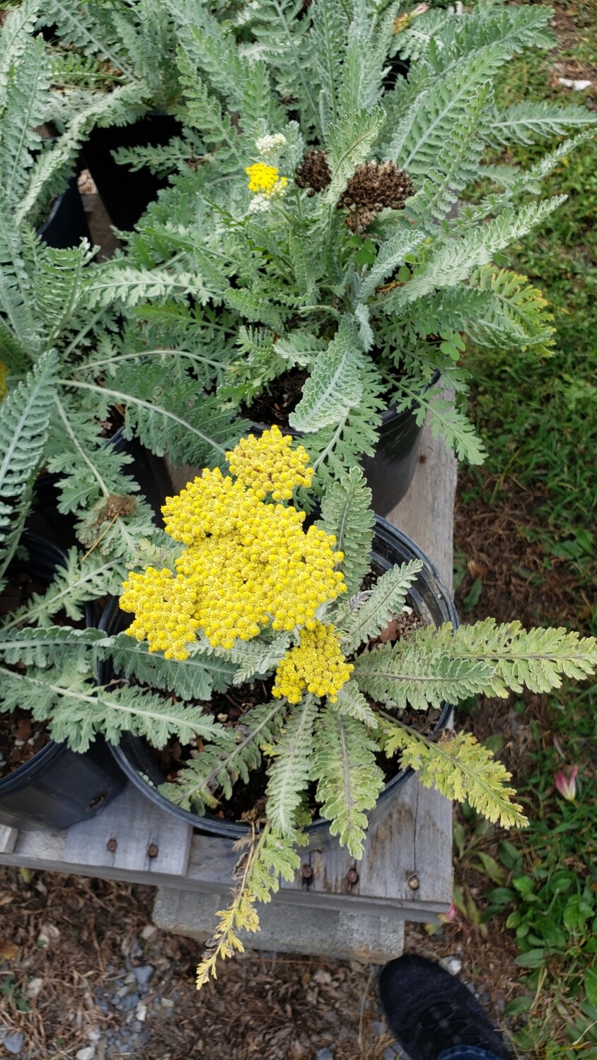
* **more distant of the dried brown seed head at (378, 188) / the yellow yarrow flower cluster at (235, 560):** The dried brown seed head
* **camera-to-black plastic nursery pot at (319, 828) distance:** 31 inches
* **object width the black plastic nursery pot at (319, 828):** 11 inches
* **the green leaf at (346, 776) width, estimated:** 2 inches
* **the yellow yarrow flower cluster at (235, 560)_width:** 5 inches
* **viewer distance to the silvery fern-like leaf at (470, 250):** 32 inches
